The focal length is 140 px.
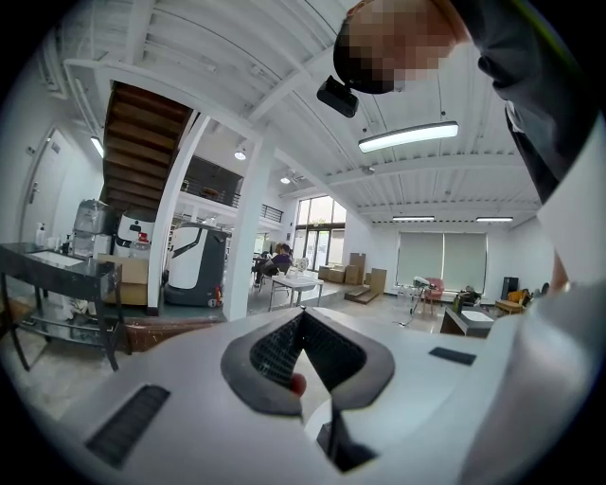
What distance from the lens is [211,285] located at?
1.591m

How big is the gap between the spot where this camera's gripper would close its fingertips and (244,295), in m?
1.662

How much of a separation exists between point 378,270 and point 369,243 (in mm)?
1071

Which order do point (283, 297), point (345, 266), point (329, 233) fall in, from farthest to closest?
point (329, 233) → point (345, 266) → point (283, 297)

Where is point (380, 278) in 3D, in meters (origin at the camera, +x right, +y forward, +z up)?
(2.893, 4.821, -1.447)

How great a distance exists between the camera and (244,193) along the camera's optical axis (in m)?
1.615

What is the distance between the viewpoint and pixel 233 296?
141.5 cm

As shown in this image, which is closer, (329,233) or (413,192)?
(413,192)

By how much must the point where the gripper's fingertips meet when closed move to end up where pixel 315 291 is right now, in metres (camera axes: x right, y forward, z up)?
(0.326, 3.235, -1.217)

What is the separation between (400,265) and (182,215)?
9.514 metres

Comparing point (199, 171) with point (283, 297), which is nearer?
point (283, 297)

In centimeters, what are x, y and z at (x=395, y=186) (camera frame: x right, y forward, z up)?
(200.6, 266.1, 114.0)

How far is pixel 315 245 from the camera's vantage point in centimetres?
646.6

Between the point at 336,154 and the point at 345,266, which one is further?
the point at 345,266

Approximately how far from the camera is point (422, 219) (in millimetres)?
3166

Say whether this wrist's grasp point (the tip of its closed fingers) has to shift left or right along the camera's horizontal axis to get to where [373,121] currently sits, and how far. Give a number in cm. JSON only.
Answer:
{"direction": "right", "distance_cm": 87.4}

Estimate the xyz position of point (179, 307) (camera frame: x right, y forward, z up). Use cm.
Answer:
(-144.8, 128.9, -81.0)

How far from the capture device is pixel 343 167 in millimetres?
2447

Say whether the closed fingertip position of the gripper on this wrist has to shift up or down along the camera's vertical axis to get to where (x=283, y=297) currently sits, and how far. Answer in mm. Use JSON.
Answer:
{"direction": "down", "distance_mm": 1039}

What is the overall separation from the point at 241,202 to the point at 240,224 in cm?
28.6

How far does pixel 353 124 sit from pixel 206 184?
691.7 cm

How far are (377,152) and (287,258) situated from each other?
2.376m

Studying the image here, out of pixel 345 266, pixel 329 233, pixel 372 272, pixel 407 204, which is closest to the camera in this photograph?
pixel 407 204

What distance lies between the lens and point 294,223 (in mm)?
6708

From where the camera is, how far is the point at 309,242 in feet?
21.743

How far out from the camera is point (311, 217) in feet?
21.254

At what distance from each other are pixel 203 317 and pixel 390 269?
553.3cm
